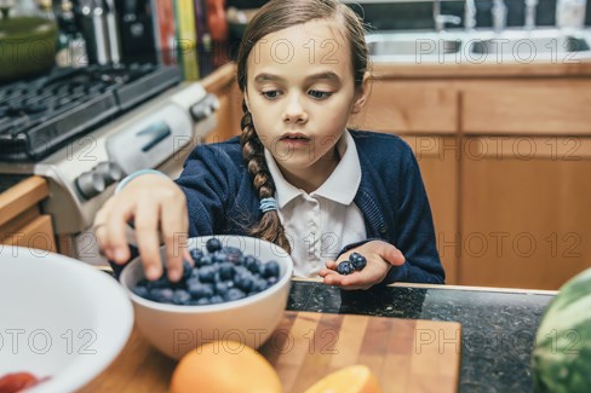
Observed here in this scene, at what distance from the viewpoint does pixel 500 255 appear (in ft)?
8.13

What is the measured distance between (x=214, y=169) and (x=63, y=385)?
728mm

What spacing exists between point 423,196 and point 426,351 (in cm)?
59

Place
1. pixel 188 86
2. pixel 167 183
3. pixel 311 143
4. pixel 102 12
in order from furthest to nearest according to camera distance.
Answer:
pixel 102 12 > pixel 188 86 > pixel 311 143 > pixel 167 183

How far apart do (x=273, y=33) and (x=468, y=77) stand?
1.31 meters

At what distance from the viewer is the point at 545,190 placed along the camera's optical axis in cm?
238

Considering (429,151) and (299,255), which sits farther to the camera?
(429,151)

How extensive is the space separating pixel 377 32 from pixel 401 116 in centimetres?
65

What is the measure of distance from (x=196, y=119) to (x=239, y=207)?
89cm

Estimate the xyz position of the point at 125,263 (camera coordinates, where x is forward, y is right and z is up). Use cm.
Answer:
(76, -17, -7)

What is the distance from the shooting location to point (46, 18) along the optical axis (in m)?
2.20

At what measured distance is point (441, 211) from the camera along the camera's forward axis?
2.46 meters

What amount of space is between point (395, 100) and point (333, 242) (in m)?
1.23

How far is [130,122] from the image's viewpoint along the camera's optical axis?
178 cm

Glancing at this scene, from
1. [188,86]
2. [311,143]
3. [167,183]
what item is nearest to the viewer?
[167,183]

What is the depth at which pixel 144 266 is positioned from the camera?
2.29 feet

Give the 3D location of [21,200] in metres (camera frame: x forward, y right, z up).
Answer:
(1.37, -0.49, -0.01)

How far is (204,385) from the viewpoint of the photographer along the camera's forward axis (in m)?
0.61

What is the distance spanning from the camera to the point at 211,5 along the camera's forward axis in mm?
2959

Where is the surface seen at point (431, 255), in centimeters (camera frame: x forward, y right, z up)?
(122, 22, -9)

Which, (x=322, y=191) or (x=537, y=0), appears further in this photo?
(x=537, y=0)

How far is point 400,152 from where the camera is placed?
4.28 ft

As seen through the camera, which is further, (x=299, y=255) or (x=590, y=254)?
(x=590, y=254)
